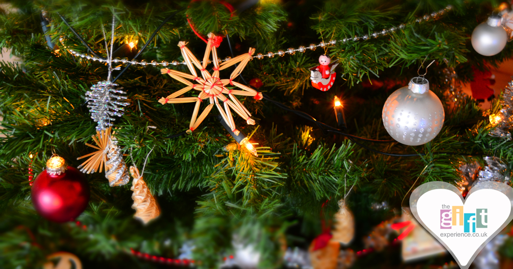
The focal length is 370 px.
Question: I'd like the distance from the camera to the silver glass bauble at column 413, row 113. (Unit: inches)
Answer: Depth: 13.8 in.

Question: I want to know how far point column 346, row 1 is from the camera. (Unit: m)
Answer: Somewhere near 0.324 m.

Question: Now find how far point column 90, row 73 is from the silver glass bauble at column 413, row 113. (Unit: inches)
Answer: Approximately 12.9 in.

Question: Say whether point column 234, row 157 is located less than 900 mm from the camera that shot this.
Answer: yes

